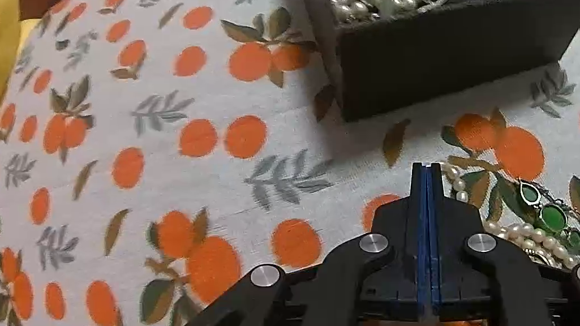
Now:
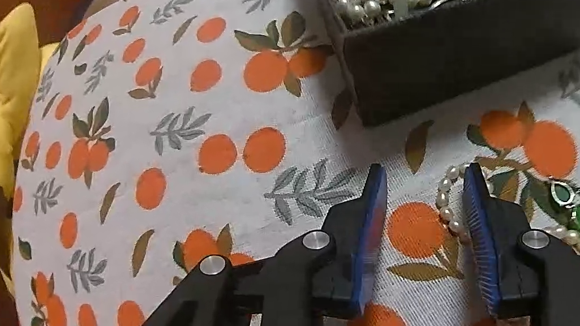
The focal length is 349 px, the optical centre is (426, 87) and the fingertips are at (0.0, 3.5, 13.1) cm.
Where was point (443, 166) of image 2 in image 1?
[417, 163]
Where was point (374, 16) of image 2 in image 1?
[360, 17]
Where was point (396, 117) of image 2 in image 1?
[376, 114]
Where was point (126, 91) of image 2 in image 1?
[108, 70]
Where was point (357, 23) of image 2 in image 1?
[345, 21]
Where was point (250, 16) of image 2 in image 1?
[238, 8]
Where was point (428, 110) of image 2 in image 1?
[406, 109]
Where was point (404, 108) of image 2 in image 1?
[383, 107]
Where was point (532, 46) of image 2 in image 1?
[507, 56]
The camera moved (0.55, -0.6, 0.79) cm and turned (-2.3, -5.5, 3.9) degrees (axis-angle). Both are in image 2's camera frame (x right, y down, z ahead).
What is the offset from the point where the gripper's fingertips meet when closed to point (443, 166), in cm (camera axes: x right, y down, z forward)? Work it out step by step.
Same point in image 1: (417, 163)
Lens distortion: small
Corrected for the turn = (417, 163) rotated by (2.3, 5.5, -3.9) degrees = (455, 148)
Shift in y = 148 - 166 = -18 px
Pixels from centre = 148 - 87 = 61 px
Depth = (focal length × move down - pixels from centre × move ahead) / shift = (349 × (-0.6) - 61 × 0.79) / (-18) = (-209.4 - 48.19) / (-18) = -257.59 / (-18) = 14.3 cm
Right of the camera = (x - centre x) × depth / focal length = (443 - 426) × 14.3 / 349 = 0.7 cm
Down from the camera = (y - centre y) × depth / focal length = (166 - 87) × 14.3 / 349 = 3.2 cm
Offset = (right, down, depth) - fingertips = (0.7, 3.2, 14.3) - (0.0, 3.5, 13.1) = (0.7, -0.3, 1.2) cm
Between the fingers? maybe
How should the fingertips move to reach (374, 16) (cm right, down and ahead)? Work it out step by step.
Same point in image 1: (360, 17)
Lens distortion: too large to triangulate
Depth ≈ 16.2 cm
Right of the camera = (x - centre x) × depth / focal length = (374 - 426) × 16.2 / 349 = -2.4 cm
Down from the camera = (y - centre y) × depth / focal length = (16 - 87) × 16.2 / 349 = -3.3 cm
Offset = (right, down, depth) - fingertips = (-2.4, -3.3, 16.2) - (0.0, 3.5, 13.1) = (-2.4, -6.8, 3.1) cm
Between the fingers? no
